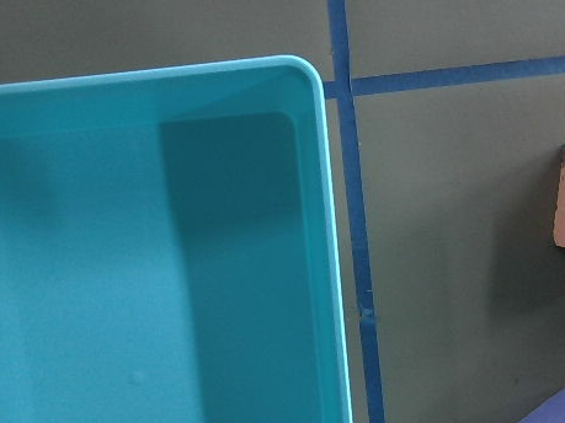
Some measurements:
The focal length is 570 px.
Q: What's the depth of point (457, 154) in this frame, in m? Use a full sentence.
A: In this image, the depth of point (457, 154) is roughly 0.335 meters.
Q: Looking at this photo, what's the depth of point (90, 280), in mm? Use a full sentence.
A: In this image, the depth of point (90, 280) is roughly 340 millimeters.
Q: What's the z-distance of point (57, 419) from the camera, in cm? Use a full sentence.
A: Point (57, 419) lies at roughly 34.6 centimeters from the camera.
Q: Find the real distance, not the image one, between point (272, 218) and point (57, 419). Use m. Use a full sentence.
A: Point (272, 218) and point (57, 419) sit about 0.180 meters from each other.
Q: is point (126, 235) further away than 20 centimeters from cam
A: Yep
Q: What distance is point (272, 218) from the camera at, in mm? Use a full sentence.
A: Point (272, 218) appears at a camera distance of 338 millimeters.
